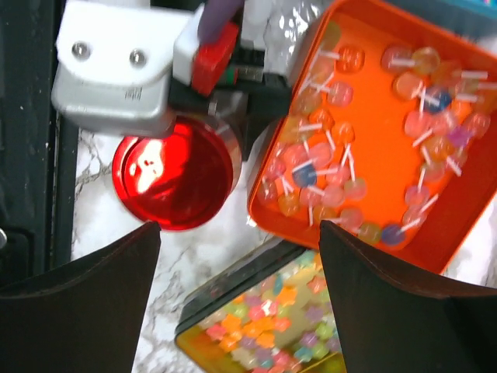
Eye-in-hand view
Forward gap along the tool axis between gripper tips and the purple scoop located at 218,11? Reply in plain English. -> 0.007 m or so.
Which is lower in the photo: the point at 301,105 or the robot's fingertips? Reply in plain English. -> The robot's fingertips are lower in the photo.
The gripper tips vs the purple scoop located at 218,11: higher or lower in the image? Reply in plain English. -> In the image, the gripper tips appear lower than the purple scoop located at 218,11.
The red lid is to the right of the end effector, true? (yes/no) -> No
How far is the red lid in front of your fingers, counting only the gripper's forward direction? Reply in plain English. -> About 0.023 m along the axis.
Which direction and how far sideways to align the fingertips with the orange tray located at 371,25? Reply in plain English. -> Just about 0.107 m right.
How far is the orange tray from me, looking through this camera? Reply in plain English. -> It's 0.249 m away.
